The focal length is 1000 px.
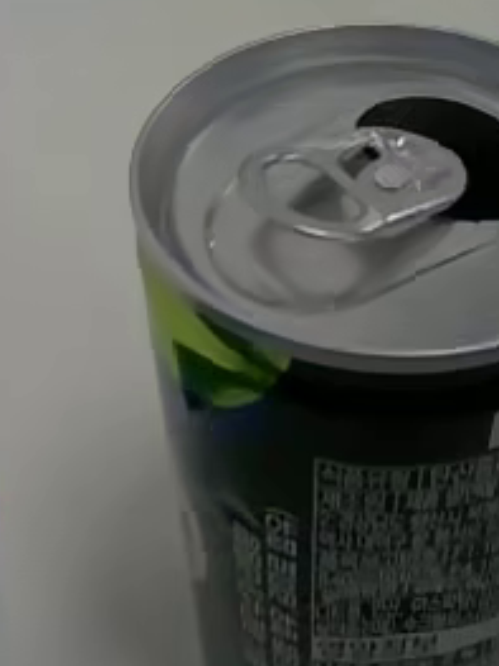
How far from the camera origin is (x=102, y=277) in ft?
0.767

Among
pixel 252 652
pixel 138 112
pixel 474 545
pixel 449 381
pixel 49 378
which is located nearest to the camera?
pixel 449 381

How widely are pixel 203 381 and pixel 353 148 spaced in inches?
1.13

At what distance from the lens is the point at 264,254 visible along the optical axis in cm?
9.5

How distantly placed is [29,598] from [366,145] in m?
0.113

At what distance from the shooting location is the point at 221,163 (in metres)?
0.104

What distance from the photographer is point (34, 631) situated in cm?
17.9

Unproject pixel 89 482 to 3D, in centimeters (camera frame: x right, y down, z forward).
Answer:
(-2.9, 2.7, 19.7)

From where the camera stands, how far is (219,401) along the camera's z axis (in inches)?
3.86

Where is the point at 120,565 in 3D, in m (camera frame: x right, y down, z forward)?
(-0.022, 0.040, 0.185)

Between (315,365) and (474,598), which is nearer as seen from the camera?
(315,365)

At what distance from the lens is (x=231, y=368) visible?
93mm

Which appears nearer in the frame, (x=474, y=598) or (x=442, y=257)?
(x=442, y=257)

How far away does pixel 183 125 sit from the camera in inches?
4.19

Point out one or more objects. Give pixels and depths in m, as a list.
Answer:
- can (391,416): 0.089 m

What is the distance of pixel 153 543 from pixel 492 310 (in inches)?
4.46

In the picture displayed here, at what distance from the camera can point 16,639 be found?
178 millimetres
